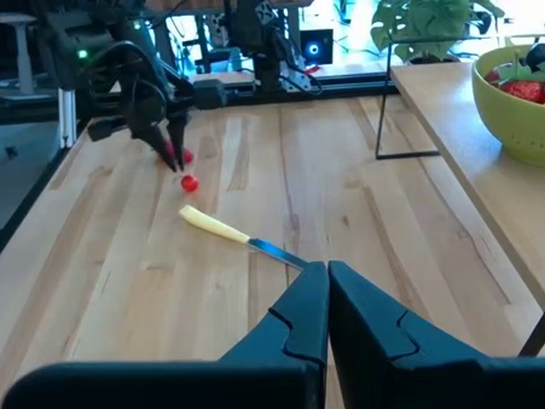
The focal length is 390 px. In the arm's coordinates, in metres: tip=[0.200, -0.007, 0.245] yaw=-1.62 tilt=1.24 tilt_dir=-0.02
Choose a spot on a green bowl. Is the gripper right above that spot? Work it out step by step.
Green bowl: pixel (540, 133)
Where the gripper would land: below the picture
Offset right in the picture ≈ 0.168 m
Offset up in the picture ≈ 0.191 m
Picture right, in the arm's axes = (cos(yaw), sin(yaw)) = (cos(-1.62), sin(-1.62)) = (-0.049, -0.999)
Picture up, in the arm's axes = (-sin(yaw), cos(yaw)) = (0.999, -0.049)
Move = offset right × picture right + offset up × picture up = 0.168 × (-0.049, -0.999) + 0.191 × (0.999, -0.049) = (0.183, -0.177) m
New position = tip + move = (0.200, -0.007) + (0.183, -0.177) = (0.383, -0.184) m
Distance to move = √(0.183² + (-0.177)²) = 0.255 m
Lined up (within 0.02 m)? 0.255 ≥ 0.02, so no
